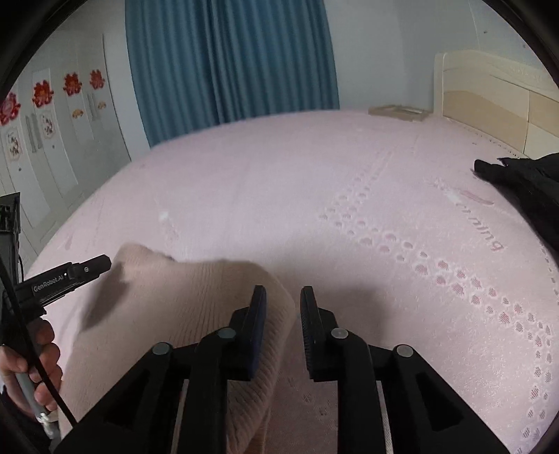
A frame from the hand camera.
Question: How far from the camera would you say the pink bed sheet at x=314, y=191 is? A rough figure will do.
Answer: approximately 36 centimetres

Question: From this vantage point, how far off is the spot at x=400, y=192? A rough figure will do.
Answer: approximately 33 centimetres

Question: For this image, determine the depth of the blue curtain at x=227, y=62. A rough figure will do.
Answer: approximately 135 centimetres

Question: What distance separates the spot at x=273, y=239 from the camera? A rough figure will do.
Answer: approximately 27 centimetres

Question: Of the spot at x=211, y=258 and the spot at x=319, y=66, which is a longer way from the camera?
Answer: the spot at x=319, y=66

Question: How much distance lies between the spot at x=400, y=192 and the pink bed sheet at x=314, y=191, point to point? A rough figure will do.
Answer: approximately 15 centimetres

